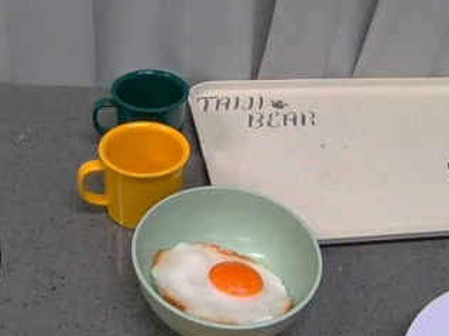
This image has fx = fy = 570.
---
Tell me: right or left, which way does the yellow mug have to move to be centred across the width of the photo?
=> right
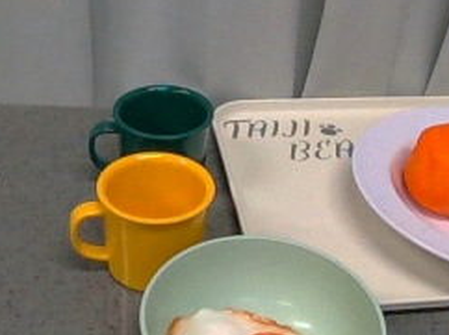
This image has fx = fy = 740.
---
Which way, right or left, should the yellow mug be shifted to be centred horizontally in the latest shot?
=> right
